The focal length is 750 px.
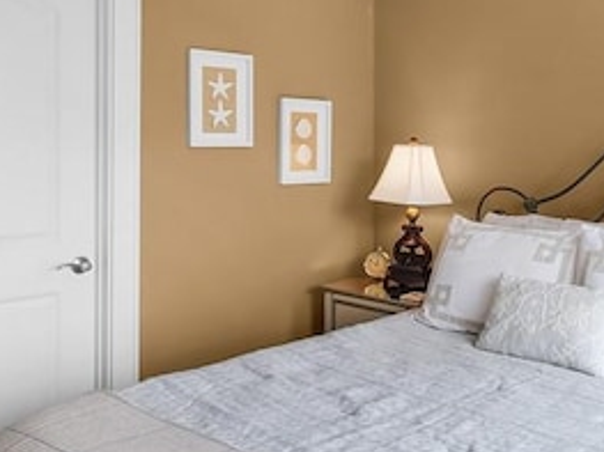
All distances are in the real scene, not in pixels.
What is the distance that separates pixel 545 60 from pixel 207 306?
1780mm

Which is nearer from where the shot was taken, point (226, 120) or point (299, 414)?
point (299, 414)

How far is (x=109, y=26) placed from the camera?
9.56 ft

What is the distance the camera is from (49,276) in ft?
9.59

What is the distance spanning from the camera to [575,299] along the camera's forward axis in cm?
216

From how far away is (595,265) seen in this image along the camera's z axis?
228 cm

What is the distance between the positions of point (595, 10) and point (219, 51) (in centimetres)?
159

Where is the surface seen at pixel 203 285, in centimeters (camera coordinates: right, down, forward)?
(-40, 24, 331)

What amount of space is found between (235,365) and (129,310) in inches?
36.1

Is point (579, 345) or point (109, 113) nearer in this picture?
point (579, 345)

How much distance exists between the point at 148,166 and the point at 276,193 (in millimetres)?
670

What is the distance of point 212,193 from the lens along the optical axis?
3.30 m

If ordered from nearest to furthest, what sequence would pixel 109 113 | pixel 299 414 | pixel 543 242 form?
pixel 299 414 → pixel 543 242 → pixel 109 113

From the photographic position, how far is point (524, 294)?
89.9 inches

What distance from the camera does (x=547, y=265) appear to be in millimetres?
2415

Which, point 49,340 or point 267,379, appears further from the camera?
point 49,340

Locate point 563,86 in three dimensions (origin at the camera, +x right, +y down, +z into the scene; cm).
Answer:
(110, -59, 299)

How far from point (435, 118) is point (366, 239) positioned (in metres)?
0.77

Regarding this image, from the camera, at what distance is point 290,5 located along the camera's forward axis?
3.49 meters

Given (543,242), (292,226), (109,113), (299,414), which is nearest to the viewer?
(299,414)

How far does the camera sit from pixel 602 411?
5.83 ft

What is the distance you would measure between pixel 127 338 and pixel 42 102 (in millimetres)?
942

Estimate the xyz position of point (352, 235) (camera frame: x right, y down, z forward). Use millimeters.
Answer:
(272, 42, 3888)
